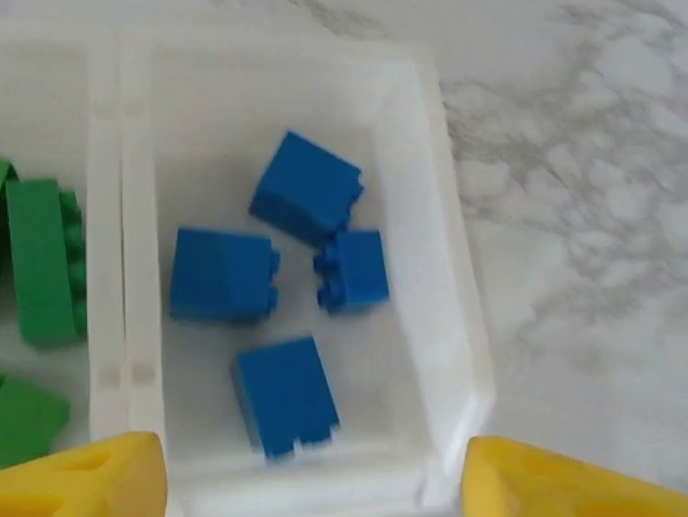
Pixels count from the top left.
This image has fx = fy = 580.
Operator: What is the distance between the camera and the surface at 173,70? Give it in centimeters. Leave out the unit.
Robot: 21.4
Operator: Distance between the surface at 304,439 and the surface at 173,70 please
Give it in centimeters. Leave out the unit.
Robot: 14.8
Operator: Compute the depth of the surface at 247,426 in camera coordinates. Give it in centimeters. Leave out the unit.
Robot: 23.7
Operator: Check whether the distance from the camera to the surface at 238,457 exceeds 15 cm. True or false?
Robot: True.
